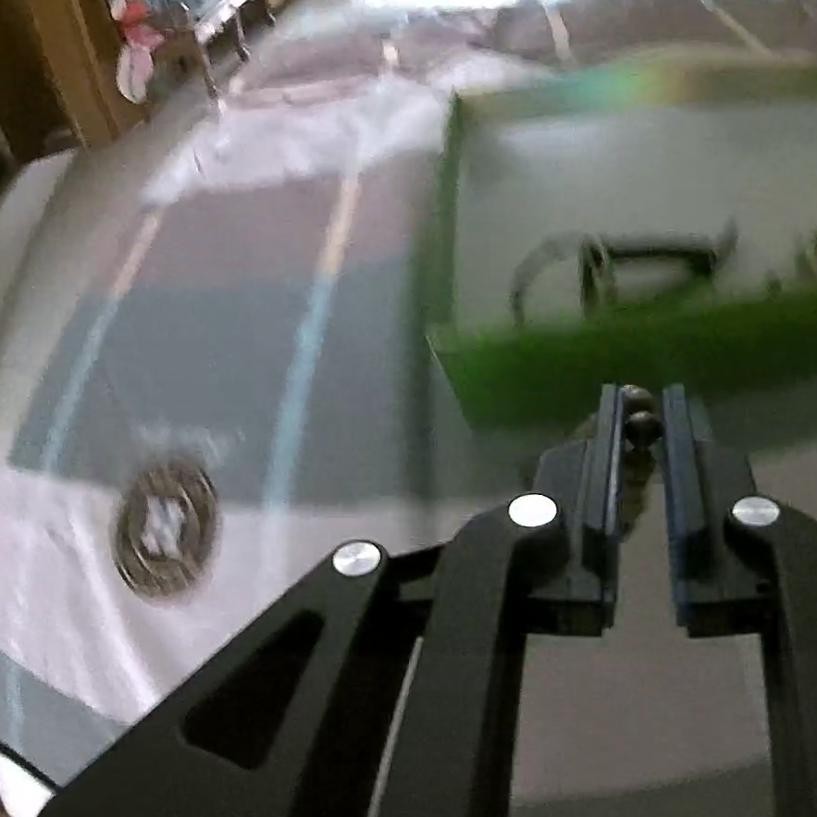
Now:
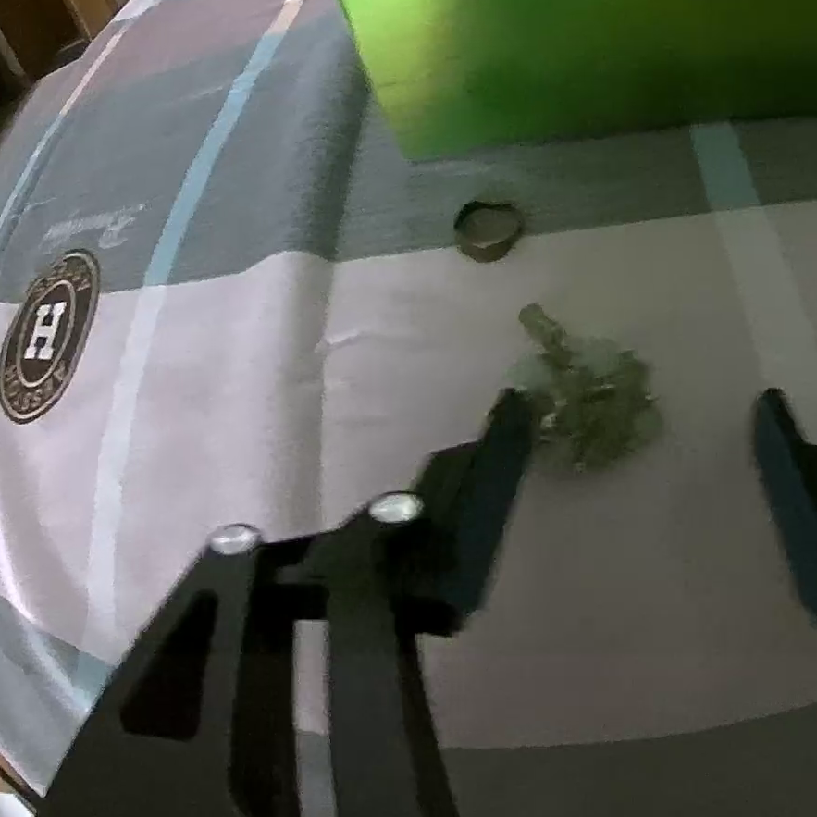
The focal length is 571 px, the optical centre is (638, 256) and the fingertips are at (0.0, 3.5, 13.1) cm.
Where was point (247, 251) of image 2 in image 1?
[358, 493]
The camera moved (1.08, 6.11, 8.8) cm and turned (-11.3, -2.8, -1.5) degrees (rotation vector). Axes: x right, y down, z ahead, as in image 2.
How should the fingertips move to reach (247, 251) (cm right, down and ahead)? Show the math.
Match in image 1: (358, 493)
Lens distortion: too large to triangulate
Depth ≈ 15.7 cm
Right of the camera ≈ -13.0 cm
Down from the camera ≈ -0.2 cm
Offset = (right, down, depth) − fingertips = (-13.0, -0.2, 15.7) − (0.0, 3.5, 13.1) = (-13.0, -3.7, 2.6) cm
Between the fingers? no
